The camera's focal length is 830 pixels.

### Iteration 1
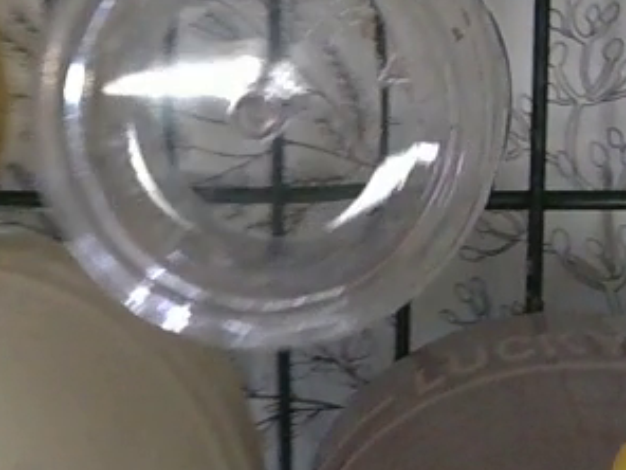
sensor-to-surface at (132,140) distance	9.6 cm
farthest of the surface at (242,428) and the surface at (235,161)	the surface at (242,428)
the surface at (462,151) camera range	9.5 cm
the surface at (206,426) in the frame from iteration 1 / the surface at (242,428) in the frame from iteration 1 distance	1.2 cm

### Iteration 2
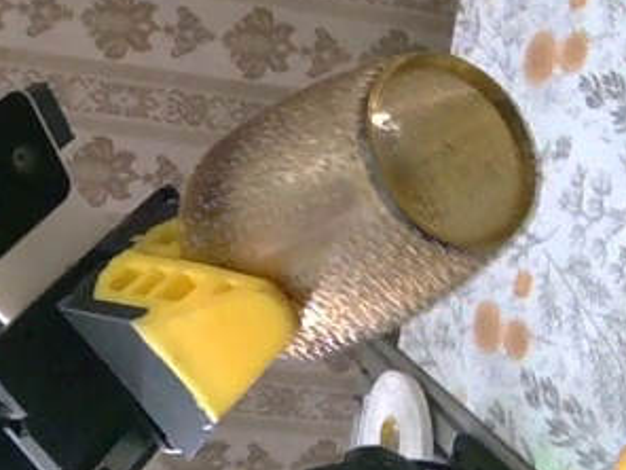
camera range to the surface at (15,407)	24.0 cm
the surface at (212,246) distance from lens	22.2 cm
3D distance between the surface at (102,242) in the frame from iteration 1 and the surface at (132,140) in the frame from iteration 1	1.3 cm

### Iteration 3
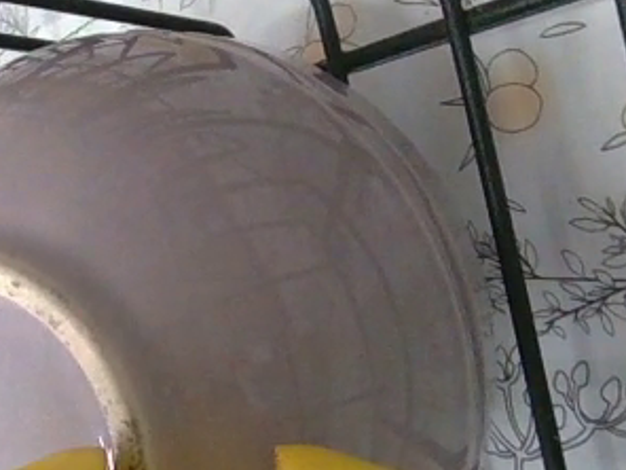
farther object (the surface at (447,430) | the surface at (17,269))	the surface at (447,430)
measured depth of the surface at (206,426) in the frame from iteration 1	16.1 cm
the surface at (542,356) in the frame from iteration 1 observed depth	15.3 cm
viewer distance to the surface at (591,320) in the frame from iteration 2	54.3 cm
